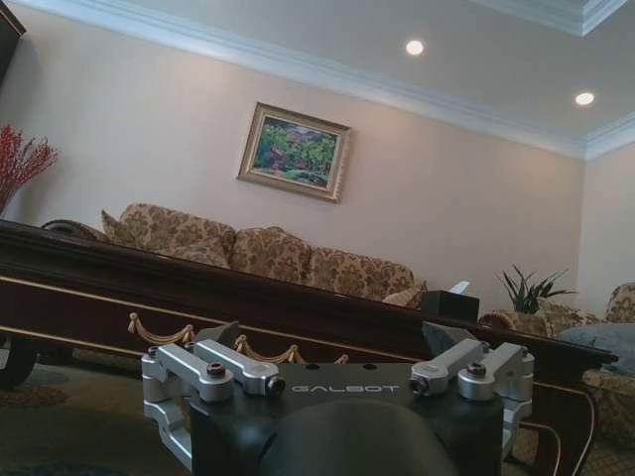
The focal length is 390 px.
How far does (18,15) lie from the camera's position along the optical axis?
289.1 cm

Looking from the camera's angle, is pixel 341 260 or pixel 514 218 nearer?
pixel 341 260

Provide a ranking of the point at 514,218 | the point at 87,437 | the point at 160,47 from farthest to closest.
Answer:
the point at 514,218, the point at 160,47, the point at 87,437

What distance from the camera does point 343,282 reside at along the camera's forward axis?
8.626ft

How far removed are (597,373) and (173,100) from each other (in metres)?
3.07

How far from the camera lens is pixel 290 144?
307.6cm

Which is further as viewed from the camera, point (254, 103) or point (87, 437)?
point (254, 103)

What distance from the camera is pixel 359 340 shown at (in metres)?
0.83

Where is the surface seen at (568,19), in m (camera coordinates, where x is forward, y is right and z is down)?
(2.436, 1.618, -1.413)

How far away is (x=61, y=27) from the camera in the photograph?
9.615 feet

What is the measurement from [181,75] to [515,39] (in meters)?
2.45

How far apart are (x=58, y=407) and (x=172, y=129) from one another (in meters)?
2.22

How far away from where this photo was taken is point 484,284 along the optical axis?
10.378 ft

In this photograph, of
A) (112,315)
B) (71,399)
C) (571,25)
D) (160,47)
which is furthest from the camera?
(160,47)

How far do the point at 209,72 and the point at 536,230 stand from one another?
3026mm

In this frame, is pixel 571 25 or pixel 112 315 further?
pixel 571 25

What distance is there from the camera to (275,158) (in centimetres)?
304.2

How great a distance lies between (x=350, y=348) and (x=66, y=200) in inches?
106.42

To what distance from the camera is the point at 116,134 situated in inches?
113.19

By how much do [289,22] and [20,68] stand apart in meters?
2.01

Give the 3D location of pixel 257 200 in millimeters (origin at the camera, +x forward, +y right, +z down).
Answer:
(2975, -424, -312)

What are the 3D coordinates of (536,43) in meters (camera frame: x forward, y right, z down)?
(2.597, 1.511, -1.346)

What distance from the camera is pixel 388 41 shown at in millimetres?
2858
